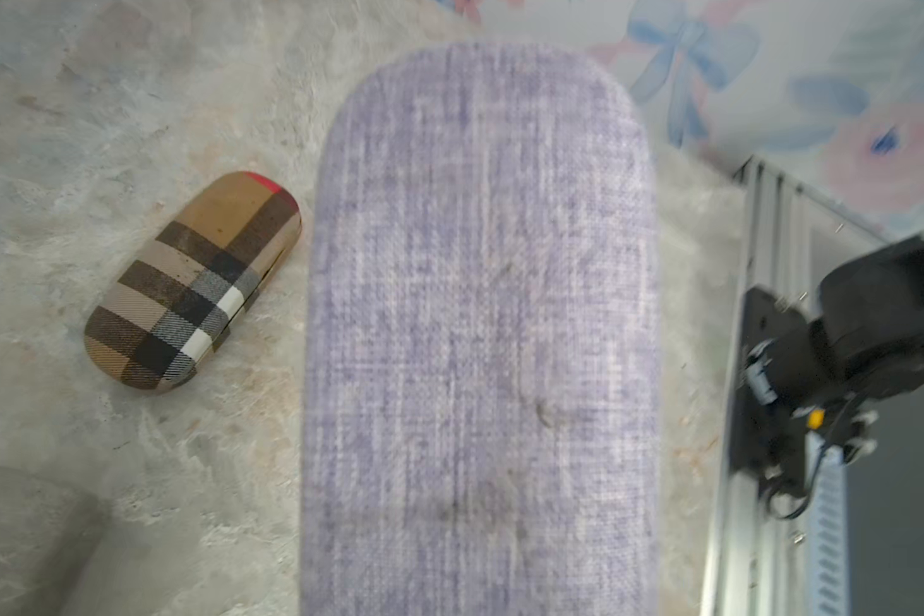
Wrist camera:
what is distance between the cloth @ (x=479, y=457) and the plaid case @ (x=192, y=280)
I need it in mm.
273 millimetres.

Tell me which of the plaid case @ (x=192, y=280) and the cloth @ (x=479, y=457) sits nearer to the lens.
The cloth.

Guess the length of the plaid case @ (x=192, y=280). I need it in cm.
15.7 centimetres.

